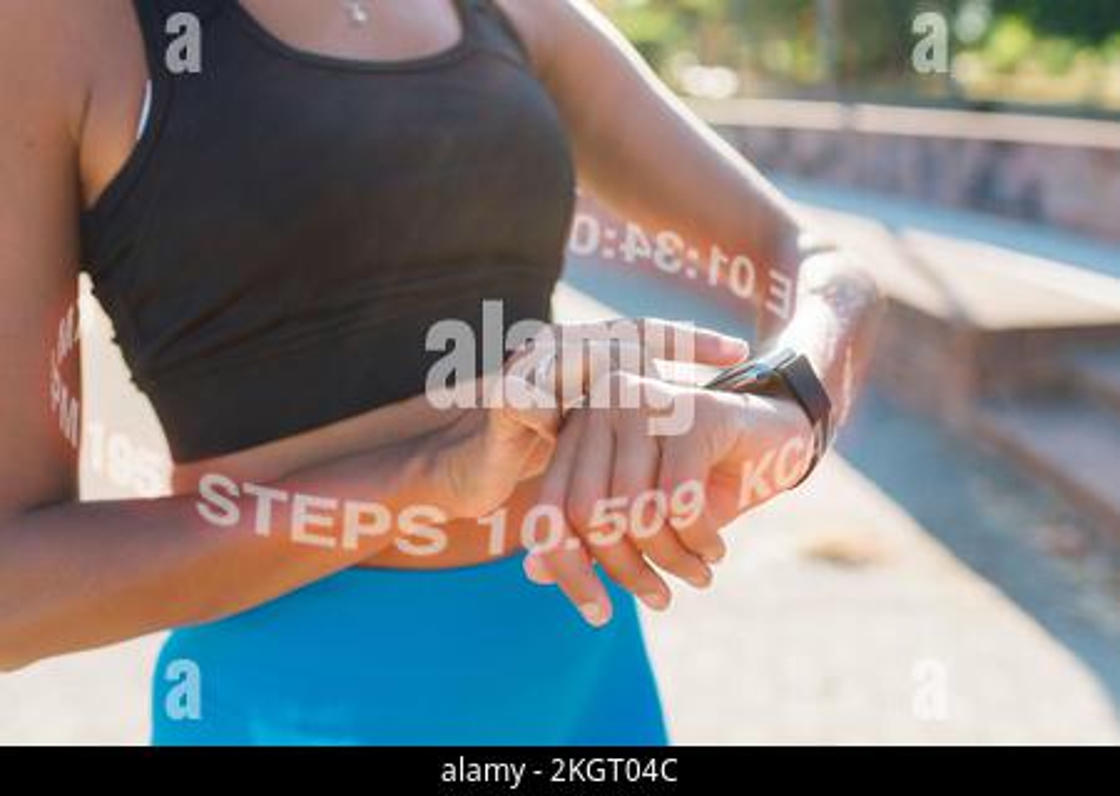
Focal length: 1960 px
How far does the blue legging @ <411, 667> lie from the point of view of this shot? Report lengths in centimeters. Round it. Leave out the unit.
118
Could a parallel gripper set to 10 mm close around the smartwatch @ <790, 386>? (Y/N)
N
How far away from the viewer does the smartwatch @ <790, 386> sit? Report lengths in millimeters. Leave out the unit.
1037
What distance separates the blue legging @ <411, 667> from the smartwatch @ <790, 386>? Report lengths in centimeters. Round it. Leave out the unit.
30
